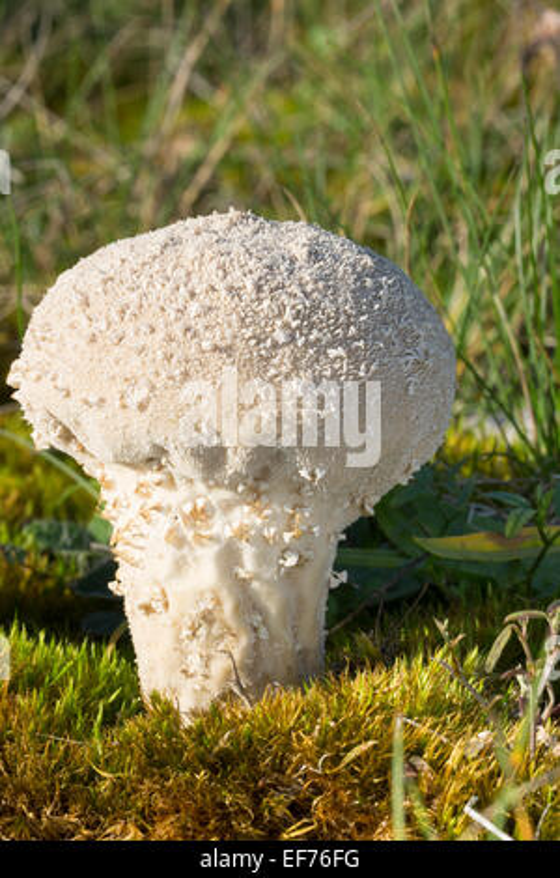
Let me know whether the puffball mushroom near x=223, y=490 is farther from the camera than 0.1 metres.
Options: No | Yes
Yes

